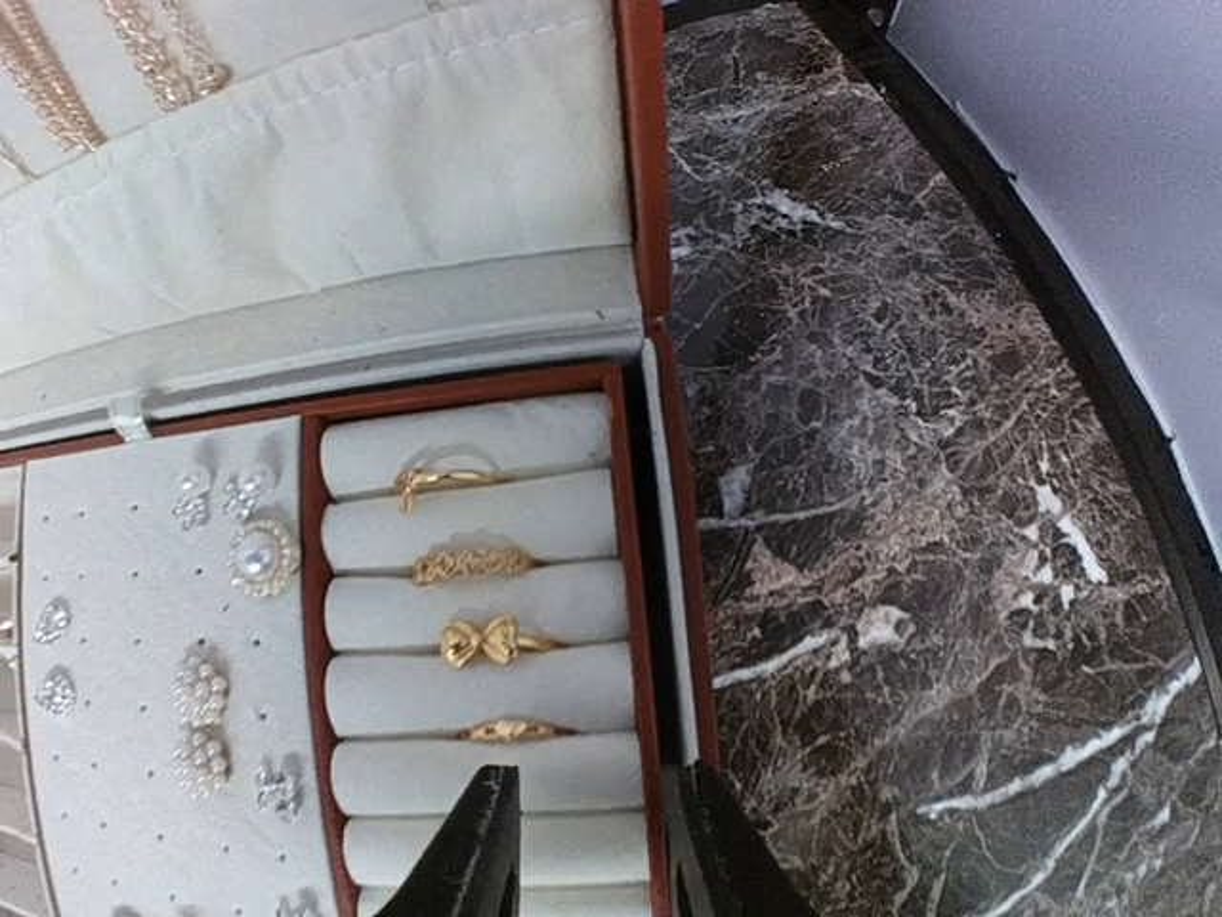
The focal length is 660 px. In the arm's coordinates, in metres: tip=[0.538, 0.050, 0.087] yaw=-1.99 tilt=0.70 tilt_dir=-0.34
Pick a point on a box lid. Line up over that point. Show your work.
Box lid: pixel (409, 182)
Spot straight below the gripper: (599, 777)
Offset right in the image: about -0.031 m
Offset up in the image: about 0.098 m
Image right, in the arm's axes = (cos(yaw), sin(yaw)) = (cos(-1.99), sin(-1.99)) = (-0.407, -0.913)
Image up, in the arm's axes = (-sin(yaw), cos(yaw)) = (0.913, -0.407)
Move = offset right * image right + offset up * image up = -0.031 * (-0.407, -0.913) + 0.098 * (0.913, -0.407) = (0.102, -0.012) m
New position = tip + move = (0.538, 0.050) + (0.102, -0.012) = (0.640, 0.038) m
Distance to move = sqrt(0.102^2 + (-0.012)^2) = 0.103 m
Already lined up (within 0.02 m)? 0.103 >= 0.02, so no
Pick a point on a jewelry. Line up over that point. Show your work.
Jewelry: pixel (264, 553)
Spot straight below the gripper: (599, 777)
Offset right in the image: about -0.065 m
Offset up in the image: about 0.038 m
Image right, in the arm's axes = (cos(yaw), sin(yaw)) = (cos(-1.99), sin(-1.99)) = (-0.407, -0.913)
Image up, in the arm's axes = (-sin(yaw), cos(yaw)) = (0.913, -0.407)
Move = offset right * image right + offset up * image up = -0.065 * (-0.407, -0.913) + 0.038 * (0.913, -0.407) = (0.061, 0.044) m
New position = tip + move = (0.538, 0.050) + (0.061, 0.044) = (0.599, 0.094) m
Distance to move = sqrt(0.061^2 + 0.044^2) = 0.075 m
Already lined up (within 0.02 m)? 0.075 >= 0.02, so no
